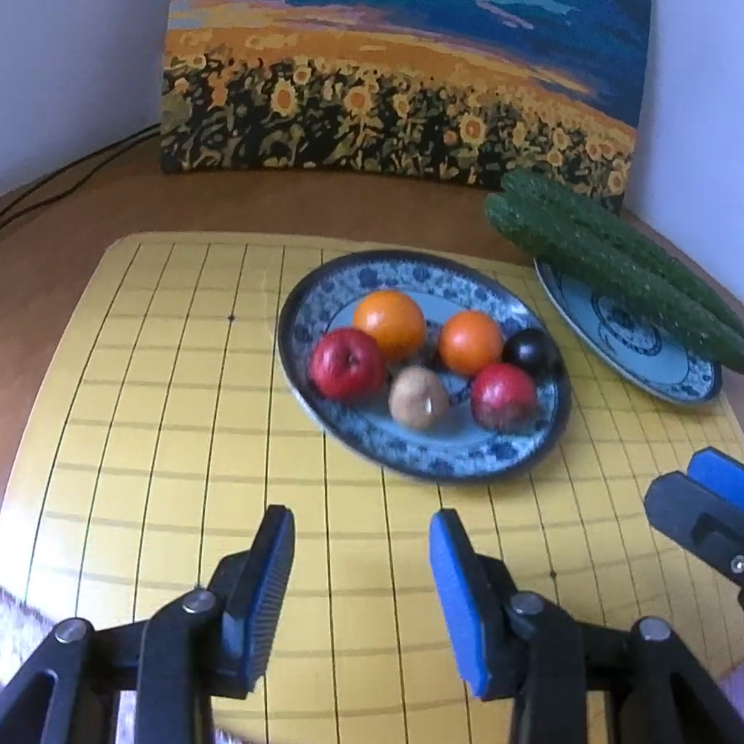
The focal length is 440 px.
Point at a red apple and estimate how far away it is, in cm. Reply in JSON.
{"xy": [347, 365], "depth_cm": 16.7}
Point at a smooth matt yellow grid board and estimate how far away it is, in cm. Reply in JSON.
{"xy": [168, 426], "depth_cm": 17.3}
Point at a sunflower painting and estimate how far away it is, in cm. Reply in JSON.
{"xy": [438, 49], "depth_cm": 28.2}
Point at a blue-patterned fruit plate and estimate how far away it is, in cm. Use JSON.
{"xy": [454, 452], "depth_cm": 18.3}
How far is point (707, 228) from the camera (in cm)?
39.3
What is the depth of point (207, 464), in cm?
16.7
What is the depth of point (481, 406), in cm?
18.1
